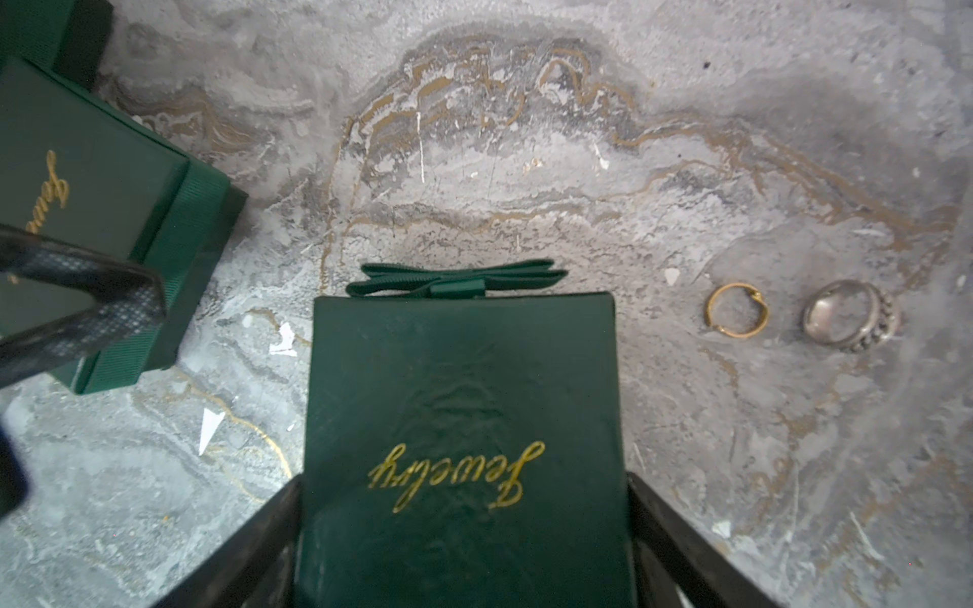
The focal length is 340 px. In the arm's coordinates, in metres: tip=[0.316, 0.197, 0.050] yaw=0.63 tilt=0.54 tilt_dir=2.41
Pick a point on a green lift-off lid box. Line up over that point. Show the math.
Green lift-off lid box: at (103, 186)
Spot straight below the gripper: (469, 493)
Offset right in the image ≈ -0.127 m
Offset up in the image ≈ 0.087 m
Image right, in the arm's axes = (cos(yaw), sin(yaw)) = (cos(0.63), sin(0.63)) = (0.808, 0.589)
Image up, in the arm's axes = (-sin(yaw), cos(yaw)) = (-0.589, 0.808)
Move = offset right * image right + offset up * image up = -0.127 * (0.808, 0.589) + 0.087 * (-0.589, 0.808) = (-0.154, -0.005) m
Target = tip + move = (0.316, 0.197) + (-0.154, -0.005) = (0.162, 0.192) m
Distance to move = sqrt((-0.154)^2 + (-0.005)^2) = 0.154 m
Lined up before the move (within 0.02 m)? 0.154 >= 0.02, so no
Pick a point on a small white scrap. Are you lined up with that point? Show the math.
Small white scrap: at (211, 419)
Spot straight below the gripper: (469, 493)
Offset right in the image ≈ -0.117 m
Offset up in the image ≈ 0.005 m
Image right, in the arm's axes = (cos(yaw), sin(yaw)) = (cos(0.63), sin(0.63)) = (0.808, 0.589)
Image up, in the arm's axes = (-sin(yaw), cos(yaw)) = (-0.589, 0.808)
Move = offset right * image right + offset up * image up = -0.117 * (0.808, 0.589) + 0.005 * (-0.589, 0.808) = (-0.097, -0.065) m
Target = tip + move = (0.316, 0.197) + (-0.097, -0.065) = (0.219, 0.132) m
Distance to move = sqrt((-0.097)^2 + (-0.065)^2) = 0.117 m
Lined up (within 0.02 m)? 0.117 >= 0.02, so no
